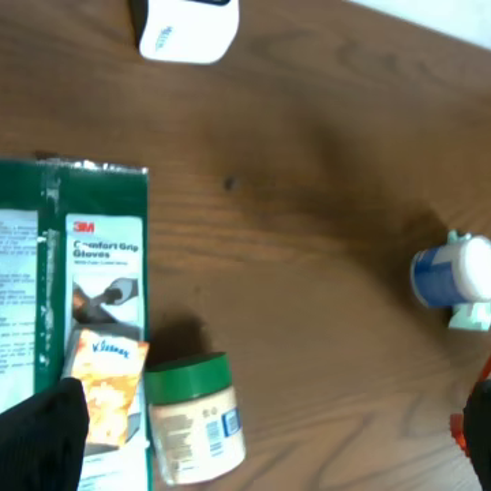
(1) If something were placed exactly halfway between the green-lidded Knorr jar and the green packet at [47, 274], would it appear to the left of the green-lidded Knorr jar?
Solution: yes
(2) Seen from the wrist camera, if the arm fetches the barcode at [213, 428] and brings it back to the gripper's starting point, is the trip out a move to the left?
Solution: yes
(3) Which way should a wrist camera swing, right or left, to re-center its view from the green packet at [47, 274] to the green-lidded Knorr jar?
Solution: right
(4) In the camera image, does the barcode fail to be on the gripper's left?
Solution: no
